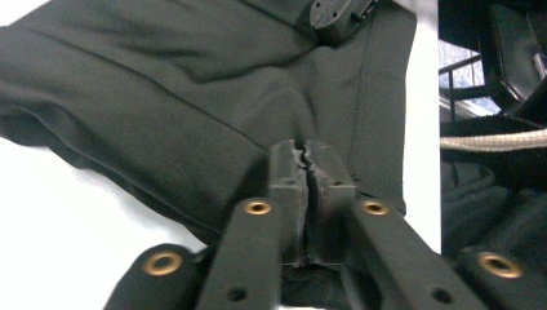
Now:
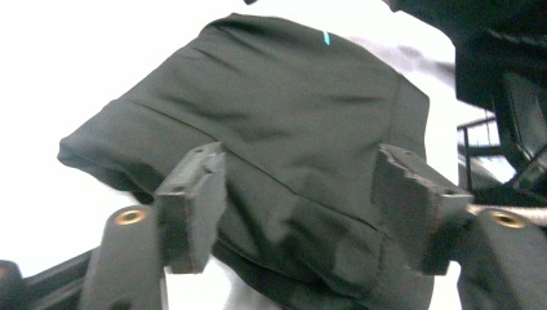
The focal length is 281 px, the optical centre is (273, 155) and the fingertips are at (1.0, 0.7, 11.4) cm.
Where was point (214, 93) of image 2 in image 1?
[151, 25]
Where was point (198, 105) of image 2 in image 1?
[129, 38]
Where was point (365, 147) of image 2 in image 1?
[339, 87]
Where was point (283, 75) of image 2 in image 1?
[237, 5]
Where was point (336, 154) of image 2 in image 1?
[306, 95]
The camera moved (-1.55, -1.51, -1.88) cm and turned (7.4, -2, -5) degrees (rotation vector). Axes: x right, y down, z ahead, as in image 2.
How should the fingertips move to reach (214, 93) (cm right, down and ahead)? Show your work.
Match in image 1: (151, 25)
Lens distortion: small
Without the rotation = (151, 25) rotated by (-7.4, 2, 5) degrees = (178, 59)
Shift in x = 178 − 214 = -36 px
Pixels from centre = 178 − 273 = -95 px
Depth = (focal length × move right − pixels from centre × move ahead) / shift = (281 × (-1.55) − (-95) × (-1.88)) / (-36) = (-435.55 − 178.6) / (-36) = -614.15 / (-36) = 17.1 cm
Right of the camera = (x − centre x) × depth / focal length = (214 − 273) × 17.1 / 281 = -3.6 cm
Down from the camera = (y − centre y) × depth / focal length = (93 − 155) × 17.1 / 281 = -3.8 cm
Offset = (right, down, depth) − fingertips = (-3.6, -3.8, 17.1) − (1.0, 0.7, 11.4) = (-4.6, -4.5, 5.7) cm
Between the fingers? no
